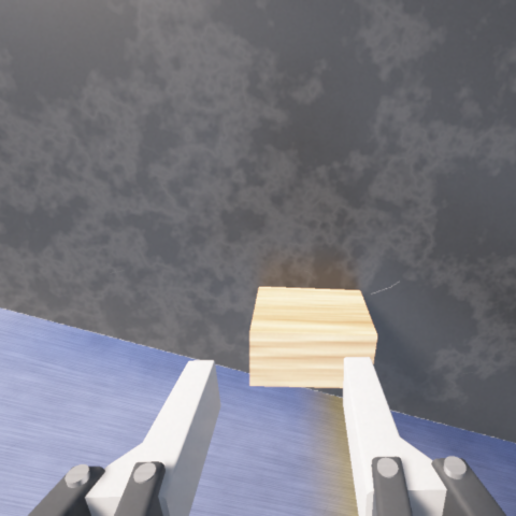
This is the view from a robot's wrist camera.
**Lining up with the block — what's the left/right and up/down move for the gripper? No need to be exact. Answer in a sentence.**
Centering the claw on the block means moving it 1cm right and 1cm up.

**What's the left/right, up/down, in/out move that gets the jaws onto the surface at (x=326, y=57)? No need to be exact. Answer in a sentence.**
To land the fingertips on the surface at (x=326, y=57), translate the gripper 2cm right, 11cm up and 6cm forward.

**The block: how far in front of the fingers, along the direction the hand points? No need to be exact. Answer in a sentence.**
Measured along the approach axis, the fingertips are short of the block by 2cm.

